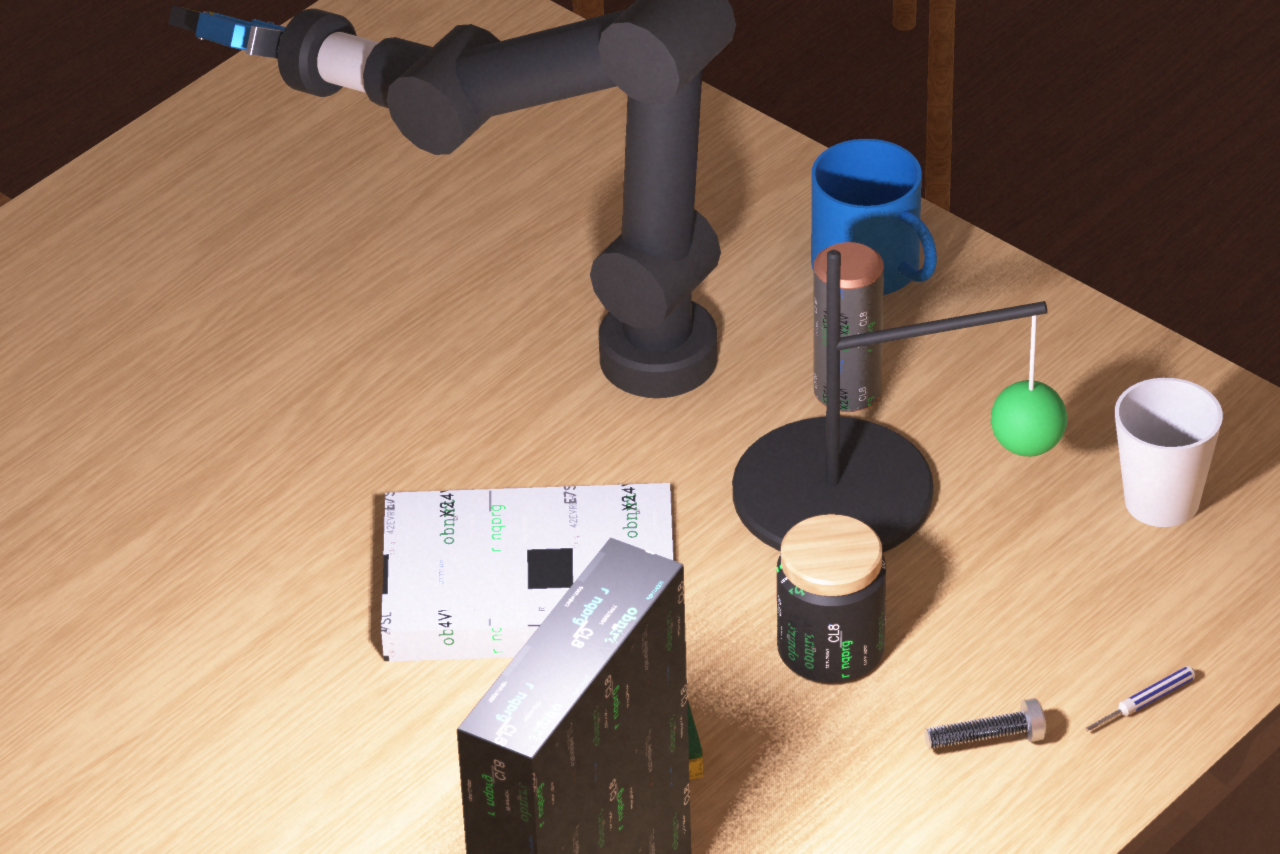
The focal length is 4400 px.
Looking through the camera, the cup at column 1166, row 448 is about 3.2 meters away.
The camera sees the mug at column 872, row 207 at a depth of 3.4 meters.
distance from the book at column 500, row 560 to pixel column 540, row 769 is roughly 0.5 meters
